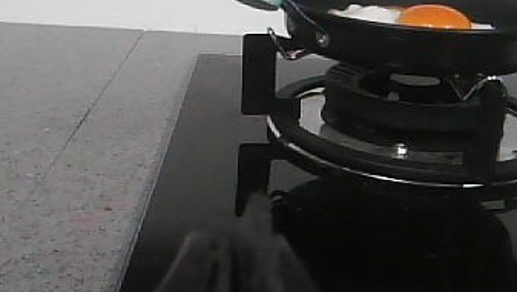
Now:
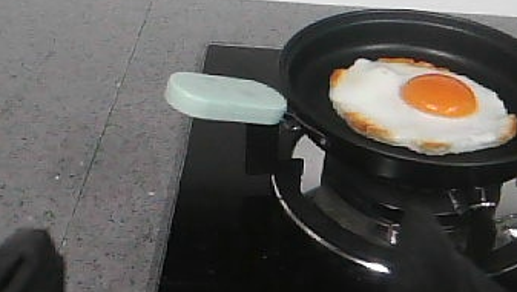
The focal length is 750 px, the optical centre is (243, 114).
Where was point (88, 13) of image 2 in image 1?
[79, 40]
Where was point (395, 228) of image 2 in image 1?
[400, 147]
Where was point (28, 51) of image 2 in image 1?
[18, 59]
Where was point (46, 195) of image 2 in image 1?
[33, 140]
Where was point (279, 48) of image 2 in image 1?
hidden
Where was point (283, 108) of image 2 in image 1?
out of view
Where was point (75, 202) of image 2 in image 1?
[64, 144]
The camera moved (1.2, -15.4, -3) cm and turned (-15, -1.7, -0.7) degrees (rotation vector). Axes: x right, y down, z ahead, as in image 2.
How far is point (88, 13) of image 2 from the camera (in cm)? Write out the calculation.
Match in image 1: (79, 40)
Lens distortion: small
Without the rotation = (79, 40) rotated by (15, 1.7, 0.7) degrees = (95, -169)
Shift in y = -169 − 13 = -182 px
Pixels from centre = -169 − 114 = -283 px
Depth = (focal length × move down − pixels from centre × move ahead) ÷ shift = (750 × (-15.4) − (-283) × (-3)) ÷ (-182) = (-11550 − 849) ÷ (-182) = -12399 ÷ (-182) = 68.1 cm
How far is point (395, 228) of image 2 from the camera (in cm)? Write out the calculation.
Match in image 1: (400, 147)
Lens distortion: small
Without the rotation = (400, 147) rotated by (15, 1.7, 0.7) degrees = (428, -50)
Shift in y = -50 − 228 = -278 px
Pixels from centre = -50 − 114 = -164 px
Depth = (focal length × move down − pixels from centre × move ahead) ÷ shift = (750 × (-15.4) − (-164) × (-3)) ÷ (-278) = (-11550 − 492) ÷ (-278) = -12042 ÷ (-278) = 43.3 cm
